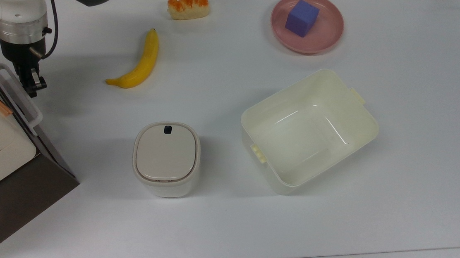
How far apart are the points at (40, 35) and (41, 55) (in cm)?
5.4
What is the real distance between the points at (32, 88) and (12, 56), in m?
0.07
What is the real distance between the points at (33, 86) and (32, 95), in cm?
9.3
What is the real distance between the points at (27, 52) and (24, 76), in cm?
9.3
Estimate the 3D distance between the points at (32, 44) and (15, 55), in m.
0.04
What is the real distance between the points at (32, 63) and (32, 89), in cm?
5.6
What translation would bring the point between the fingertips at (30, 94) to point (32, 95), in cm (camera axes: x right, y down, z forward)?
1.0, 0.2, -1.3
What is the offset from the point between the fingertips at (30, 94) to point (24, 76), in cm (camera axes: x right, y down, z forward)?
1.9, -3.5, -5.9
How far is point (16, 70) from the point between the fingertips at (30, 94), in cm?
7.6
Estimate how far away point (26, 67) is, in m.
0.69
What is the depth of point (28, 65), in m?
0.68
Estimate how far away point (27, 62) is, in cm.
67.3
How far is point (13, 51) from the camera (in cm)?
64.9
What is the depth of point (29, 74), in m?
0.69
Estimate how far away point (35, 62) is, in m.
0.69
